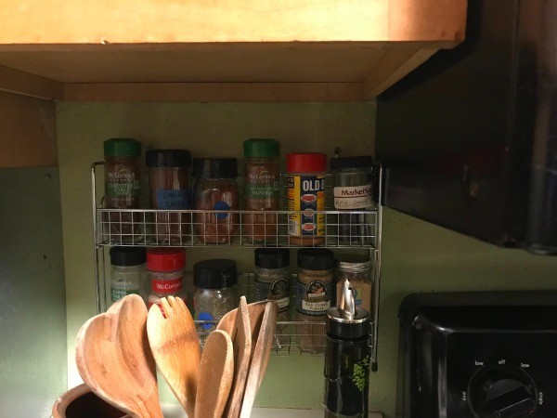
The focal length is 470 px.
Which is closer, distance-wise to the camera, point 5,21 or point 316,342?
point 5,21

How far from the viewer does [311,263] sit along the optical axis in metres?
0.79

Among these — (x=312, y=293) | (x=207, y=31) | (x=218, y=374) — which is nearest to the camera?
(x=207, y=31)

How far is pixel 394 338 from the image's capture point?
918 mm

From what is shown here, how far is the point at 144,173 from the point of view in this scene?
871mm

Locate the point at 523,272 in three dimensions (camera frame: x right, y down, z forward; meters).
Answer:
(0.45, 0.12, 0.88)

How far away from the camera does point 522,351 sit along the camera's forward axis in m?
0.70

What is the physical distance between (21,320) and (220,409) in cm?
38

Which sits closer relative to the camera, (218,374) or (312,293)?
(218,374)

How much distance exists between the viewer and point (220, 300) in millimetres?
809

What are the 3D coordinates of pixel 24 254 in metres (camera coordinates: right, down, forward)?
(-0.42, 0.08, 0.78)

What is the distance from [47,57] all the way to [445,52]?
19.6 inches

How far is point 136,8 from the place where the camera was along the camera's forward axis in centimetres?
44

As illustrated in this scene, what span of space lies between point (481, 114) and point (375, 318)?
476mm

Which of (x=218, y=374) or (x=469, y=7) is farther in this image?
(x=218, y=374)

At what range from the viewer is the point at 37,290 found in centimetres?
82

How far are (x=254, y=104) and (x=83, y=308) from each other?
20.4 inches

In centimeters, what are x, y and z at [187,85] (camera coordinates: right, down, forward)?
(-16, -22, 85)

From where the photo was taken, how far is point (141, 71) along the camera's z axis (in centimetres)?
73

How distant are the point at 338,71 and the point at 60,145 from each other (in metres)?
0.53

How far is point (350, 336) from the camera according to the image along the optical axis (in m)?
0.69

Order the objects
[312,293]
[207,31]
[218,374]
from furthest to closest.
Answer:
[312,293] > [218,374] > [207,31]

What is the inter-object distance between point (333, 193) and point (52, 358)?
1.98 ft
